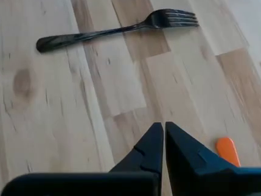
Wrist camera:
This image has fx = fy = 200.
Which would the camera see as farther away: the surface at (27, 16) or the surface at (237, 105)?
the surface at (27, 16)
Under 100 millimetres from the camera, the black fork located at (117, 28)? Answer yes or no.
no
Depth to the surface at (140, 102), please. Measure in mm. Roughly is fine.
193 millimetres
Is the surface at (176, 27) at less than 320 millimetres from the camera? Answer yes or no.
yes
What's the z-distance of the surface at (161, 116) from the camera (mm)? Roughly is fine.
189 millimetres
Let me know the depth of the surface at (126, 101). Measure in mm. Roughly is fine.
194 millimetres
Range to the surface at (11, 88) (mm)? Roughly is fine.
199 millimetres
